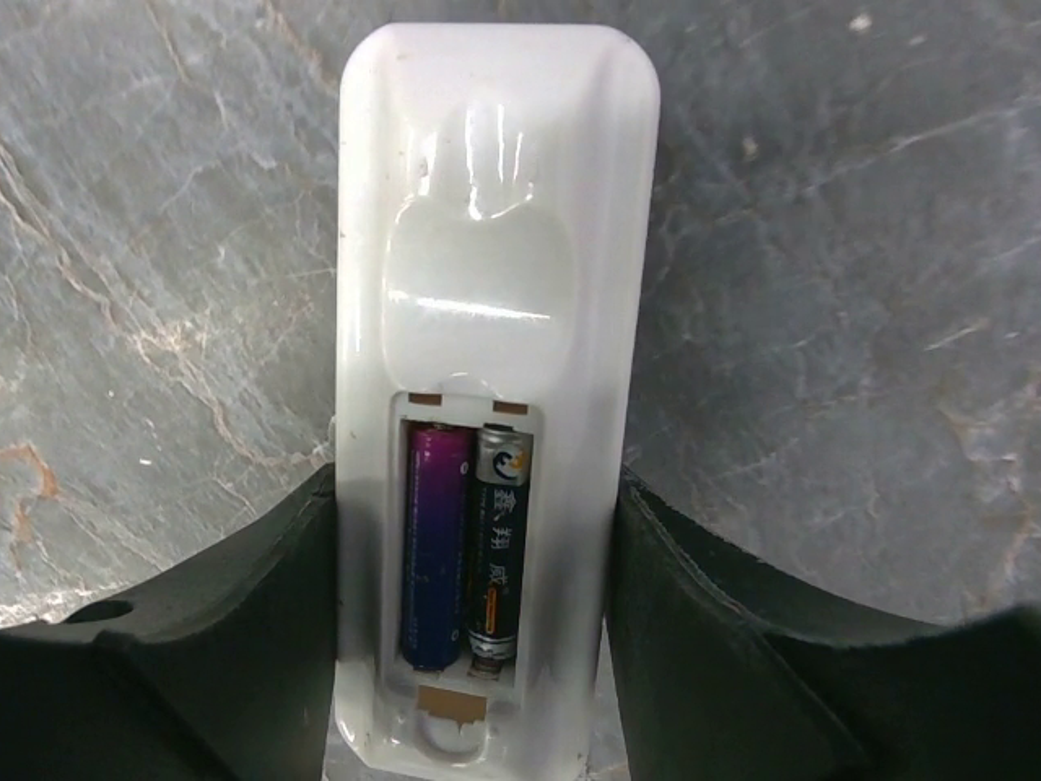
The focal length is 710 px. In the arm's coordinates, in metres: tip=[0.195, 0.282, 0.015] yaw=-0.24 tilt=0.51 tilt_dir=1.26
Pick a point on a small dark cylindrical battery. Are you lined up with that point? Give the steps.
Small dark cylindrical battery: at (441, 446)
Where the gripper would land: (473, 473)
Offset right in the picture ≈ -0.005 m
Offset up in the picture ≈ 0.020 m
Picture right, in the arm's axes = (cos(yaw), sin(yaw)) = (cos(-0.24), sin(-0.24)) = (0.971, -0.238)
Picture up, in the arm's axes = (-sin(yaw), cos(yaw)) = (0.238, 0.971)
Move = offset right × picture right + offset up × picture up = -0.005 × (0.971, -0.238) + 0.020 × (0.238, 0.971) = (0.000, 0.021) m
New position = tip + move = (0.195, 0.282) + (0.000, 0.021) = (0.195, 0.303) m
Distance to move = √(0.000² + 0.021²) = 0.021 m
Lined up (within 0.02 m)? 0.021 ≥ 0.02, so no
